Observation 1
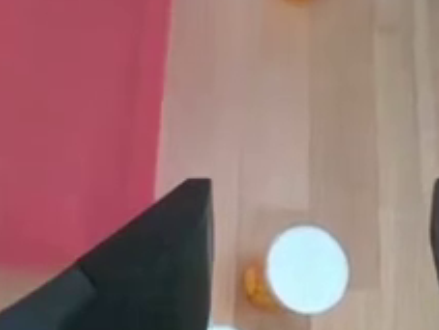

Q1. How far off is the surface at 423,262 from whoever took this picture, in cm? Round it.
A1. approximately 44 centimeters

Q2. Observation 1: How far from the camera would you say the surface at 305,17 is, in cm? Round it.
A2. approximately 47 centimeters

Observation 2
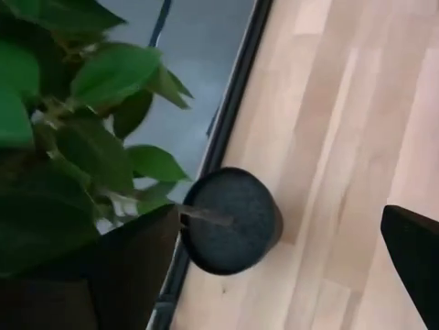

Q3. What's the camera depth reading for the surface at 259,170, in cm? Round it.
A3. approximately 43 centimeters

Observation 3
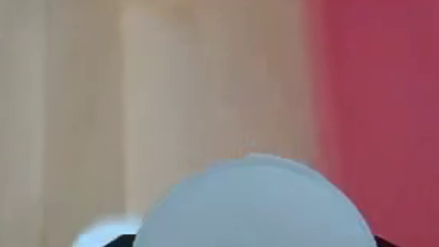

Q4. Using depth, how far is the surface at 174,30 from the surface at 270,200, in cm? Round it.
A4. approximately 25 centimeters

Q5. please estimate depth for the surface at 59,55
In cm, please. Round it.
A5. approximately 32 centimeters

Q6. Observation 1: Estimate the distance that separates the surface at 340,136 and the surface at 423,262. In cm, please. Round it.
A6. approximately 10 centimeters

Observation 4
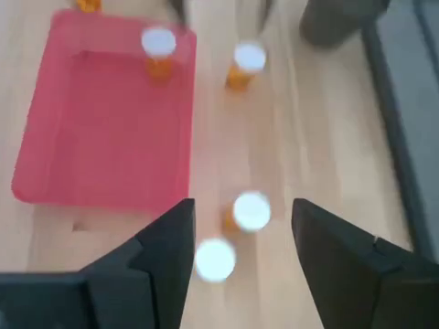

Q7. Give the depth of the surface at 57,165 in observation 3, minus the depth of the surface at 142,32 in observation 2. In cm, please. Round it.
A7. -164 centimeters

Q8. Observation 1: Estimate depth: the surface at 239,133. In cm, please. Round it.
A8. approximately 44 centimeters

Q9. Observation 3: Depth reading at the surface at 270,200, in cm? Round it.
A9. approximately 9 centimeters

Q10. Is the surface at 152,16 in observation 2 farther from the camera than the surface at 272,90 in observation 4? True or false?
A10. true

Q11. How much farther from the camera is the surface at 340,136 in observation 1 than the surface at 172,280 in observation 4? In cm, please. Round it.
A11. 39 centimeters

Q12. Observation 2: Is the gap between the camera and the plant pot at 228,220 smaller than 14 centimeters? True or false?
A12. false

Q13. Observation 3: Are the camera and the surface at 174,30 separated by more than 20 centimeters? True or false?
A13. true

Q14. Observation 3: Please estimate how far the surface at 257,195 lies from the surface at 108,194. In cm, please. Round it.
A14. approximately 22 centimeters

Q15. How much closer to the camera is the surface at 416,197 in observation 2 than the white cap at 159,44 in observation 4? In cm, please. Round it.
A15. 6 centimeters

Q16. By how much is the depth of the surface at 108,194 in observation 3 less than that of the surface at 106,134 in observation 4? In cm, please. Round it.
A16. 12 centimeters

